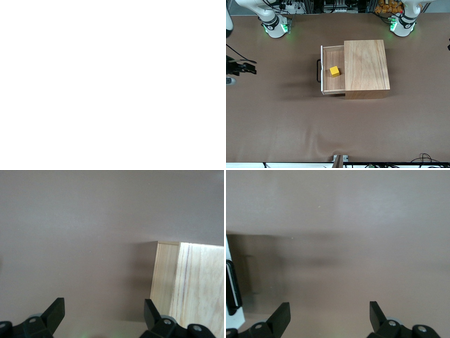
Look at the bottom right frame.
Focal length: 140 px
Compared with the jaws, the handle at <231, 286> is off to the left.
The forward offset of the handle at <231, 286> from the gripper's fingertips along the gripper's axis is 23.9 cm.
